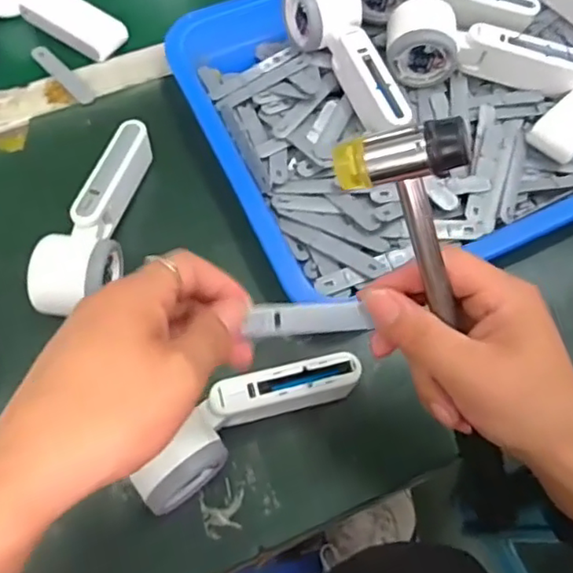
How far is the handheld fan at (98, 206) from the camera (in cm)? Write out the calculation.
Edges: (150, 141), (34, 309)
True size ≈ 15.9 cm
Size in pixels = √((150 − 34)² + (309 − 141)²) = 204 px
Focal length ≈ 600 px
Distance = focal length × true size / size in pixels = 600 × 15.9 / 204 = 46.8 cm
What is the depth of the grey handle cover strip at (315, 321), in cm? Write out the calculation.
Edges: (243, 324), (368, 313)
True size ≈ 6.6 cm
Size in pixels = √((368 − 243)² + (324 − 313)²) = 125 px
Distance = focal length × true size / size in pixels = 600 × 6.6 / 125 = 31.7 cm
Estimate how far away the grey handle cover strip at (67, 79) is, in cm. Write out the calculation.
Edges: (34, 48), (91, 103)
True size ≈ 7.5 cm
Size in pixels = √((91 − 34)² + (103 − 48)²) = 79 px
Distance = focal length × true size / size in pixels = 600 × 7.5 / 79 = 57.0 cm
